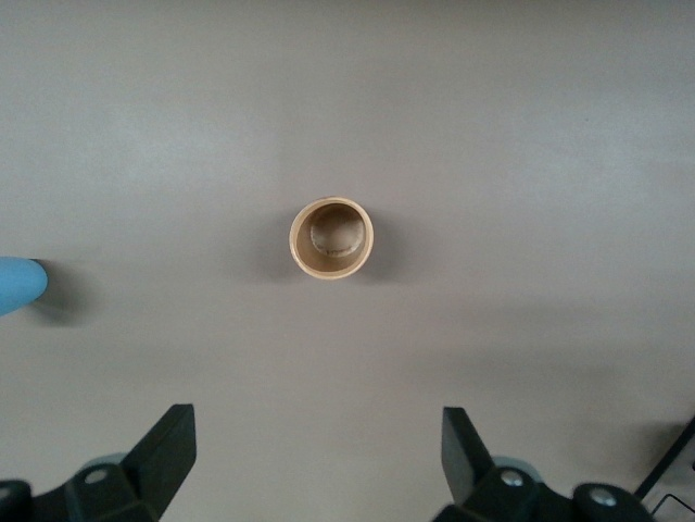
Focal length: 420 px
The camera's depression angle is 82°.
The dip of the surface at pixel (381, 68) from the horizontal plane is 0°.
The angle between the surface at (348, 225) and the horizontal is 4°.
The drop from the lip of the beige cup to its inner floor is 11.6 cm.
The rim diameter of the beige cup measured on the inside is 7.2 cm.
